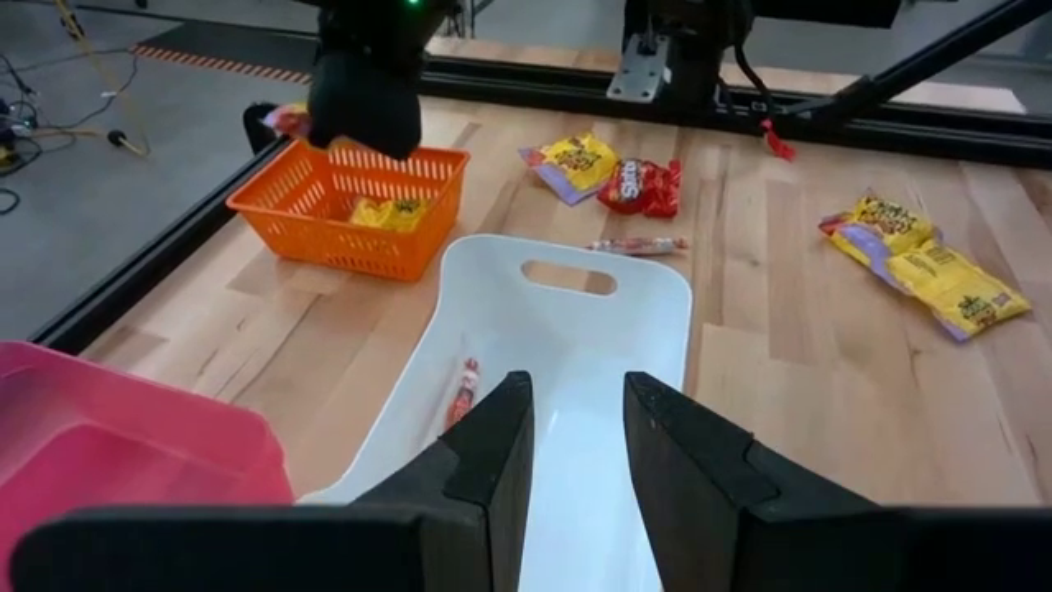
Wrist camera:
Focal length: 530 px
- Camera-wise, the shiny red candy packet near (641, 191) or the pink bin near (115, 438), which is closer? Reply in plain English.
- Out of the shiny red candy packet near (641, 191) and the pink bin near (115, 438), closest to the camera is the pink bin.
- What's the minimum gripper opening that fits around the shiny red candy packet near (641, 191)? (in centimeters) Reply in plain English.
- Width-wise, the shiny red candy packet near (641, 191) comes in at 6.4 cm.
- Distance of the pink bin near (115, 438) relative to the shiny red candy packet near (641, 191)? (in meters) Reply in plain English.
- The Euclidean distance from the shiny red candy packet near (641, 191) to the pink bin near (115, 438) measures 0.406 m.
